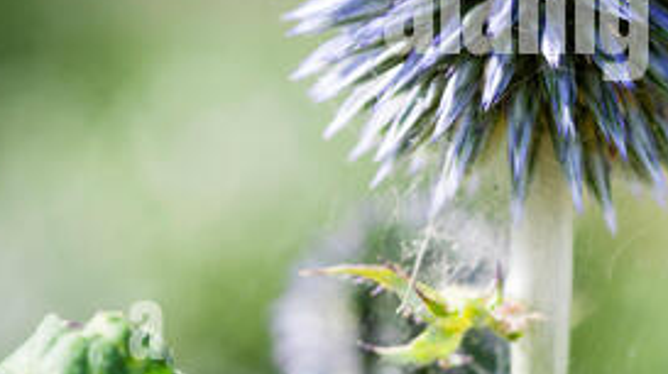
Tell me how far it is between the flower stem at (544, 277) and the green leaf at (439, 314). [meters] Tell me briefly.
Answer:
Straight line: 0.012 m.
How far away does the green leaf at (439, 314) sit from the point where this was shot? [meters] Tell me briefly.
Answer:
Somewhere near 0.117 m.
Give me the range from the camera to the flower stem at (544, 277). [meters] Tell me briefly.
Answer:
0.125 m from the camera.
